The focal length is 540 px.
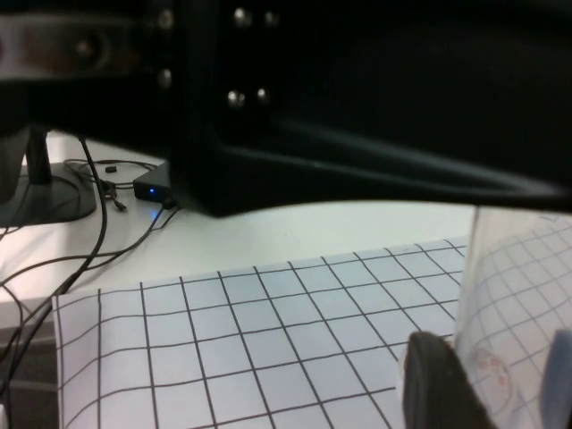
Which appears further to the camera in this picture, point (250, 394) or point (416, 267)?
point (416, 267)

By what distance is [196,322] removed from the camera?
49.6 cm

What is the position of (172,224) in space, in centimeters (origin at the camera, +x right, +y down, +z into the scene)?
(-13.3, 0.5, 67.1)

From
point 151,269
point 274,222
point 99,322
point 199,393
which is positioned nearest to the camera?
point 199,393

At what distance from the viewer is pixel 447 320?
0.512 metres

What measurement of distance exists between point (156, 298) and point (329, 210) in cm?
28.5

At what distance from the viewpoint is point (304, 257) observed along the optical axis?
1.996ft

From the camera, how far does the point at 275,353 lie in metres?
0.462

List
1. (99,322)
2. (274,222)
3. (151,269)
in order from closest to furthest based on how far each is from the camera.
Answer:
(99,322) → (151,269) → (274,222)

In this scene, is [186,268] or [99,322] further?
[186,268]

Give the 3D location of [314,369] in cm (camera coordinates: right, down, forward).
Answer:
(2.9, 12.3, 44.6)

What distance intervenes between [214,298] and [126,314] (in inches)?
3.30

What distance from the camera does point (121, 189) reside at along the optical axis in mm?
759

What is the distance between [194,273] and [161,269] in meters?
0.036

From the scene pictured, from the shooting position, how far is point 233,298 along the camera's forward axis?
531 millimetres

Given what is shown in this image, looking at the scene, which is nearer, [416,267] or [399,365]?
[399,365]

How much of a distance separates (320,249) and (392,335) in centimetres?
16.4

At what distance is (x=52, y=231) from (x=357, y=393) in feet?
1.350

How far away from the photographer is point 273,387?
1.399ft

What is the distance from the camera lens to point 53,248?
60.3 centimetres

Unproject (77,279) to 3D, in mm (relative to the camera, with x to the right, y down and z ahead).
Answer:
(-205, 60, 553)

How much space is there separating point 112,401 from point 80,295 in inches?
5.70

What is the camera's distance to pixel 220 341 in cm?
47.3
